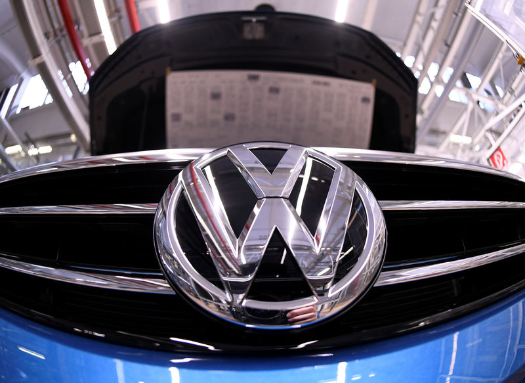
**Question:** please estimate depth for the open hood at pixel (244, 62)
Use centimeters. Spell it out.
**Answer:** One hundred seventy-nine centimetres.

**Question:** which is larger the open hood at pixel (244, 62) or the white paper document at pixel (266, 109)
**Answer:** The open hood.

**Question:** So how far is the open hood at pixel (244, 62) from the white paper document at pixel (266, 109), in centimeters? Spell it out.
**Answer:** Twenty-two centimetres.

